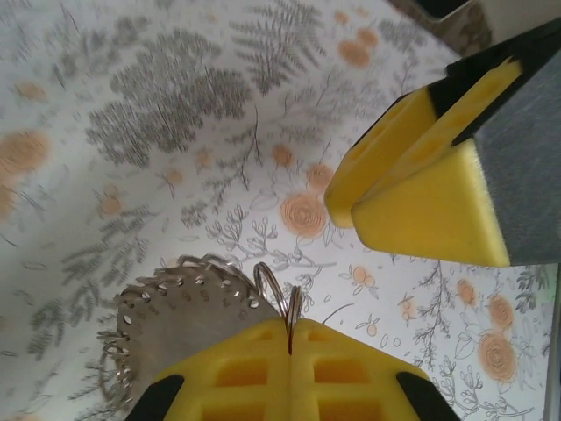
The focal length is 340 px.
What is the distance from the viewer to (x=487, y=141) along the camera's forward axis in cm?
8.1

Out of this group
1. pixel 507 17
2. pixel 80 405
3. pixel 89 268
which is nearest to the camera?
pixel 80 405

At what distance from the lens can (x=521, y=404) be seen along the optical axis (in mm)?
274

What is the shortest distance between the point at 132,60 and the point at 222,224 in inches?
6.38

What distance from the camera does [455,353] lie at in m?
0.273

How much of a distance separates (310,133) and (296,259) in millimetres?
122

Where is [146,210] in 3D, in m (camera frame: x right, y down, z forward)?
(-0.095, -0.001, 0.238)

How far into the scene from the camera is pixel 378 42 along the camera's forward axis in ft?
1.337

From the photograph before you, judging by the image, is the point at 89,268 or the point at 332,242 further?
the point at 332,242

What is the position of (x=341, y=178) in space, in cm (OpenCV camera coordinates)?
(2.3, -1.3, 13.5)

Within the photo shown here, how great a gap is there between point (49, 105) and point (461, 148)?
10.83 inches

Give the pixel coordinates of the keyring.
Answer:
[279,289]

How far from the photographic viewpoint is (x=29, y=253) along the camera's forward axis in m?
0.204

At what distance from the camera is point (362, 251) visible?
0.927ft

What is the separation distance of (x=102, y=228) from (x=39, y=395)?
3.83 inches

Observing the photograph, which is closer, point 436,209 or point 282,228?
point 436,209

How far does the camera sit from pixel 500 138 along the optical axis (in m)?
0.081

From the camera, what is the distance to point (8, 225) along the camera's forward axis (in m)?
0.207
